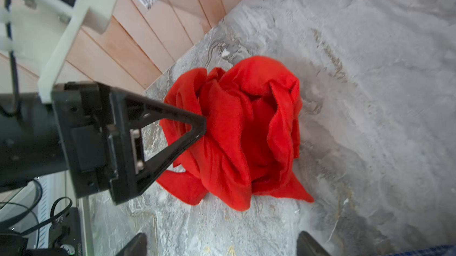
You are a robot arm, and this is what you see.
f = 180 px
Euclidean distance to the red cloth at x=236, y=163 from fingertips: 81 millimetres.
